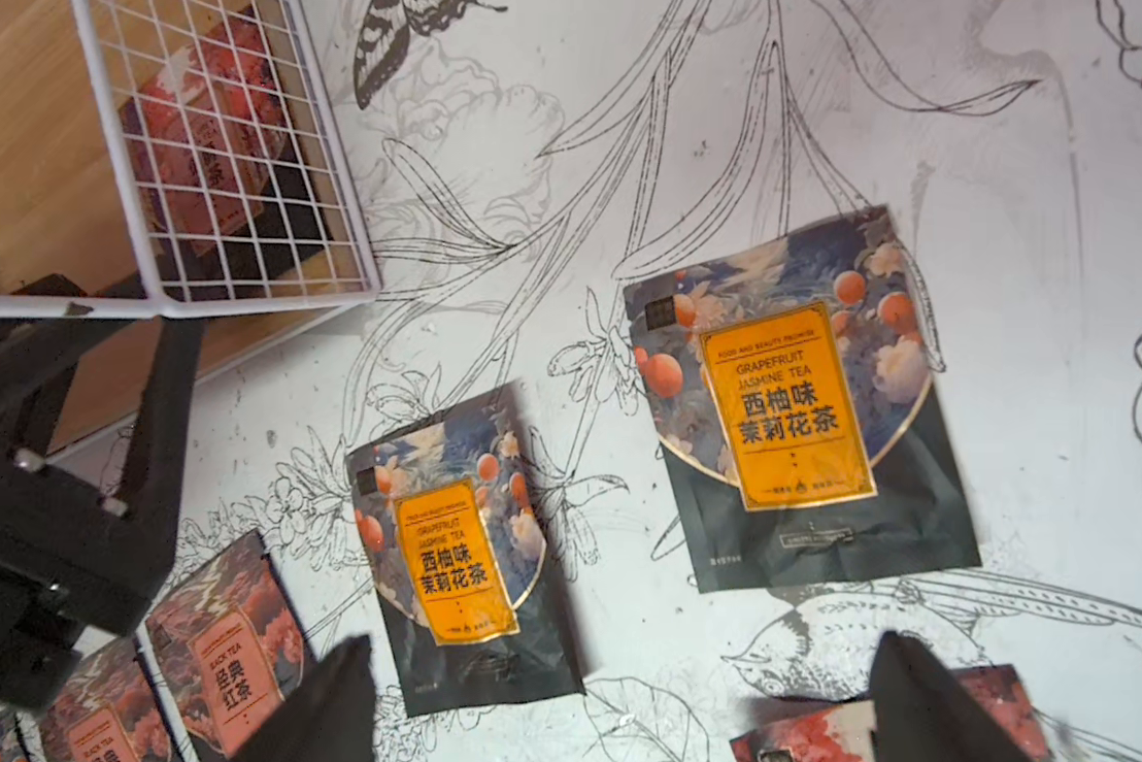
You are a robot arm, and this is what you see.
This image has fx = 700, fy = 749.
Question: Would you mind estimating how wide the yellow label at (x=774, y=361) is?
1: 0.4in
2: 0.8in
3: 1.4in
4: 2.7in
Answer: 3

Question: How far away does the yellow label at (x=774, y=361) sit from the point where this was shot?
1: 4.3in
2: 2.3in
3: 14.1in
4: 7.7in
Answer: 4

